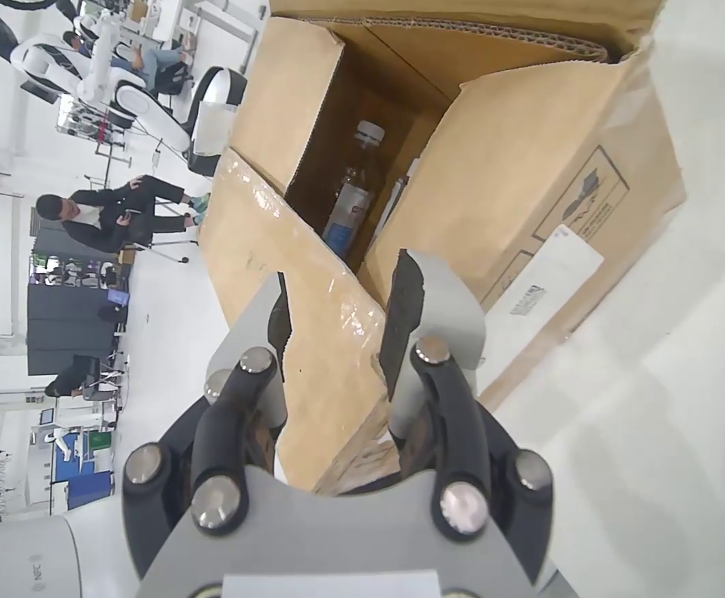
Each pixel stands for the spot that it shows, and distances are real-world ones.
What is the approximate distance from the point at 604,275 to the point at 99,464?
22.960ft

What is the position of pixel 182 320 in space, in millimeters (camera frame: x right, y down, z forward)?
(-1730, 206, 3047)

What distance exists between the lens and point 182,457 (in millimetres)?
70

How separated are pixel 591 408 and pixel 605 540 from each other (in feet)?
0.26

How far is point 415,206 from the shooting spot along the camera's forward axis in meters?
0.18

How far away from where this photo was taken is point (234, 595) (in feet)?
0.15

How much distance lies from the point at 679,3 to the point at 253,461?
33.7 centimetres

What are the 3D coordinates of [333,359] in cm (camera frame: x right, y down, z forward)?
(-1.7, 3.2, 17.8)

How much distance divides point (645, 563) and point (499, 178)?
0.782 feet

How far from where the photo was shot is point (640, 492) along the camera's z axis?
0.612ft

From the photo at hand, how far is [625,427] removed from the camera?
0.639 ft

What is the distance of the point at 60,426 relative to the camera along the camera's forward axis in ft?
15.39

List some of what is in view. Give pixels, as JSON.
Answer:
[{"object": "clear bottle", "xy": [355, 197]}]

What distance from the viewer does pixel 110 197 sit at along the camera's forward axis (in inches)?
83.74

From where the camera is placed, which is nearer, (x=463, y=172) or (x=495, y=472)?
(x=495, y=472)

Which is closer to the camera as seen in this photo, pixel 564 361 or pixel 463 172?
pixel 463 172

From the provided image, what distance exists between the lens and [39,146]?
15.425 ft
